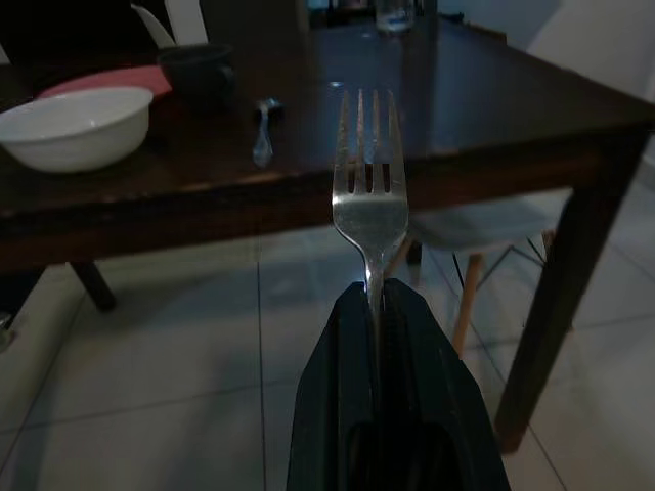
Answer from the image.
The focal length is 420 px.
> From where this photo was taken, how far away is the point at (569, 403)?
0.86 meters
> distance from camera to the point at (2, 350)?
1.11 meters
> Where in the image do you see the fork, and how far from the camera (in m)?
(370, 214), 0.12 meters
